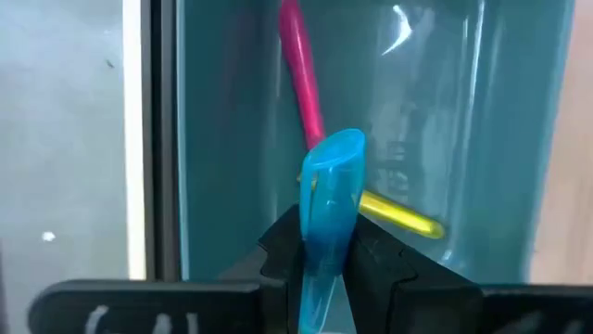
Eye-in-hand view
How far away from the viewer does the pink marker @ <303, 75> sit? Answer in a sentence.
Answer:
The pink marker @ <303, 75> appears at a camera distance of 0.165 m.
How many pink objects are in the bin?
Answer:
Just one
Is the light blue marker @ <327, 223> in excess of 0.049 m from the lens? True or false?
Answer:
true
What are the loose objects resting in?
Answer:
They are resting in a smooth, shiny teal bin.
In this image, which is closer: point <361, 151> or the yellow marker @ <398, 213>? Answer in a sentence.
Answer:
Weighing point <361, 151> against the yellow marker @ <398, 213> for camera distance, the nearer is point <361, 151>.
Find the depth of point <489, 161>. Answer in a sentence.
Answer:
In camera coordinates, point <489, 161> has a depth of 0.161 m.
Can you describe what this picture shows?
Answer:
A black gripper holds a bright blue, pen-like object over a bin that has a pink and a yellow pen-like object in it.
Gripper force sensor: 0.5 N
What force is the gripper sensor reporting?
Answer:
0.5 N
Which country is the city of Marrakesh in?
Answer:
Marrakesh is in Morocco.
